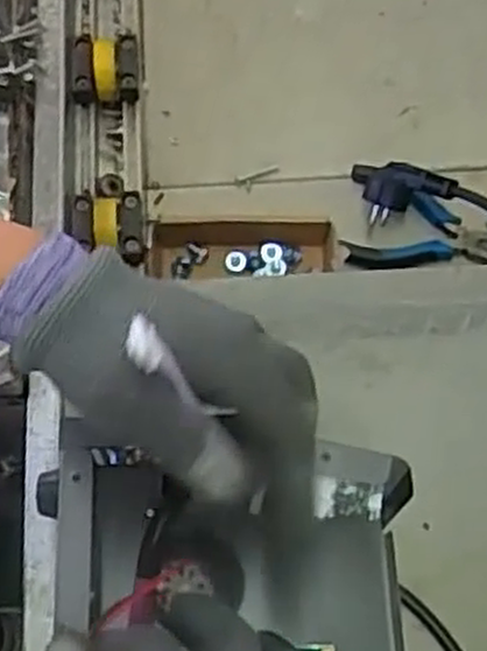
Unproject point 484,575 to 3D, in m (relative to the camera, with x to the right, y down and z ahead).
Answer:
(0.149, 0.155, 0.565)

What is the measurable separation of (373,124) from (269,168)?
97 millimetres

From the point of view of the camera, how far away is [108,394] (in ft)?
1.123

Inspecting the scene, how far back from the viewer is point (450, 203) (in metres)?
0.713

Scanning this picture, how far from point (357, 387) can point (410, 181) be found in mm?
182

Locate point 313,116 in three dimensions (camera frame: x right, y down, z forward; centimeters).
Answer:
(5.8, -17.4, 76.1)

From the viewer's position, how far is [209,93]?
767mm

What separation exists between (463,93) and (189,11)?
24.8 cm

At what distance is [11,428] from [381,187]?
45.7 cm

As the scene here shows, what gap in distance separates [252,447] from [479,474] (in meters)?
0.257

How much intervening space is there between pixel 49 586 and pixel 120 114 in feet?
1.228

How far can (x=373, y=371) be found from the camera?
0.611 metres

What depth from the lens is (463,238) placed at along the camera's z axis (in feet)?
2.343

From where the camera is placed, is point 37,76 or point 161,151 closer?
point 37,76

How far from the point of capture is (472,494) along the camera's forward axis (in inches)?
22.88

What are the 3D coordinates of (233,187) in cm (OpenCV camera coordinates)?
(-0.8, -11.2, 74.0)

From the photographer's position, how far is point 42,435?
1.927 ft

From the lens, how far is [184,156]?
75.3 centimetres

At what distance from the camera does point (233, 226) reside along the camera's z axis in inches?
27.45
